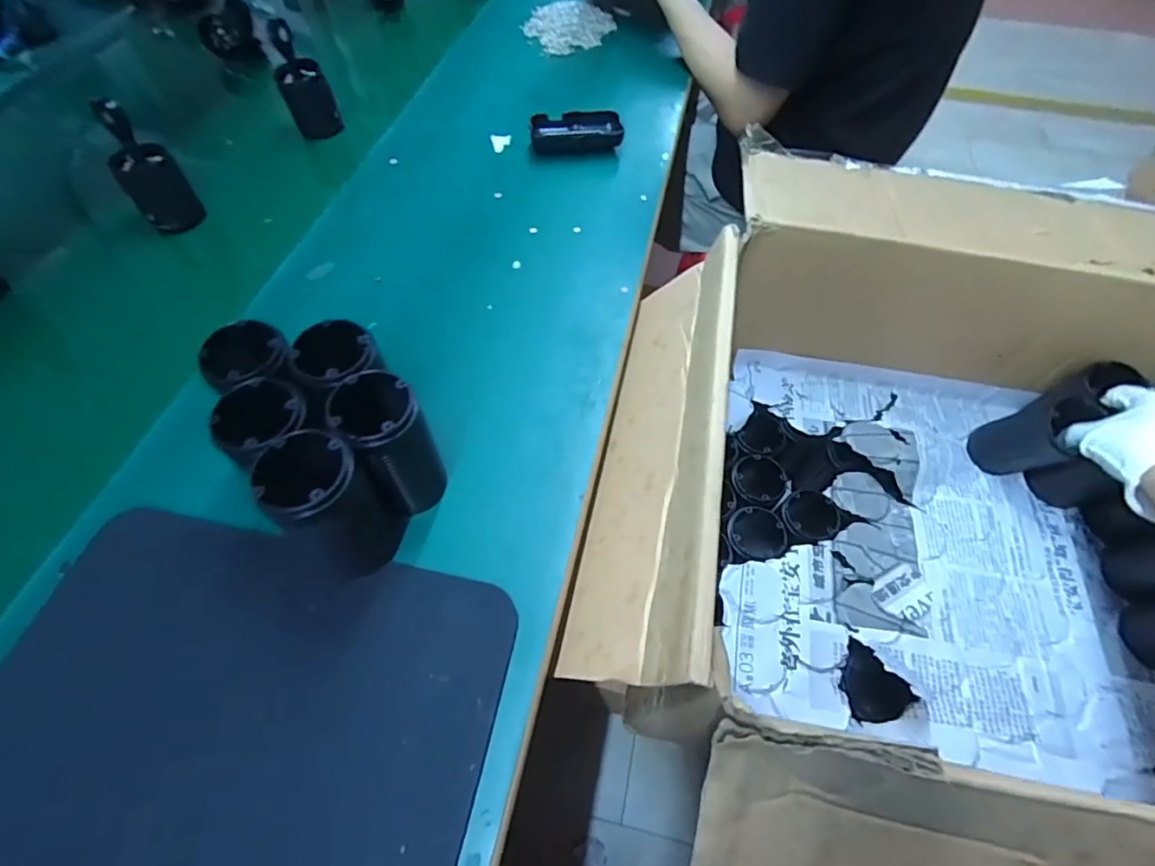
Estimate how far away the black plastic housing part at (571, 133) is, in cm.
64.4
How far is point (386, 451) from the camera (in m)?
0.34
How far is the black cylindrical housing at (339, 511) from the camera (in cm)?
33.3
